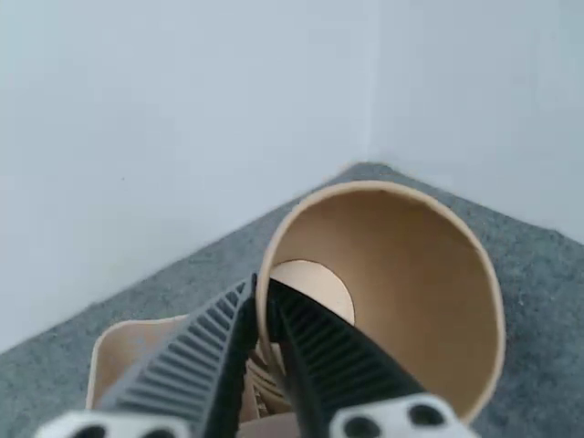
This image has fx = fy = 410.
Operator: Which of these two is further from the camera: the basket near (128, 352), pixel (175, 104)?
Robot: My answer is pixel (175, 104).
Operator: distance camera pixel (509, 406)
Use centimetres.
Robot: 34.8 centimetres.
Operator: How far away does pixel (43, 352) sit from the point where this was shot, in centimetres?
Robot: Roughly 40.1 centimetres.
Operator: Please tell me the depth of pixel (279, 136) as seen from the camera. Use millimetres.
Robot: It's about 552 millimetres away.
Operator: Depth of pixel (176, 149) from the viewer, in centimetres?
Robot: The depth is 44.6 centimetres.
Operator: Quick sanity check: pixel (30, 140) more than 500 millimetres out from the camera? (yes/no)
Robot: No.
